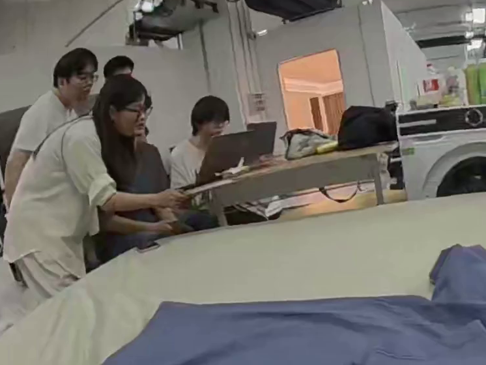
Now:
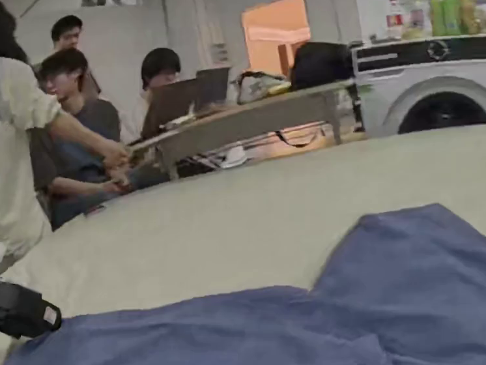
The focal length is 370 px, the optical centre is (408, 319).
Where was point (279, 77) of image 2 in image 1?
[324, 135]
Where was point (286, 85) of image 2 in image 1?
[333, 144]
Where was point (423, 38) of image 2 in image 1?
[460, 105]
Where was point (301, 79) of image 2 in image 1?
[348, 141]
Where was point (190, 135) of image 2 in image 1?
[242, 185]
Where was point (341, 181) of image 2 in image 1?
[397, 240]
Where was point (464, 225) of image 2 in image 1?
out of view
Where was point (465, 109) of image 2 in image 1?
out of view
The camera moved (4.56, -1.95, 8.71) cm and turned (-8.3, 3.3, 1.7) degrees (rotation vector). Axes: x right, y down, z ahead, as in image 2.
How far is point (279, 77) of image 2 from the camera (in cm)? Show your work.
In image 1: (324, 135)
Lens distortion: too large to triangulate
Depth by eye: about 119.1 cm
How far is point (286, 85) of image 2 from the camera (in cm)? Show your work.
In image 1: (333, 144)
Lens distortion: too large to triangulate
Depth by eye: about 116.7 cm
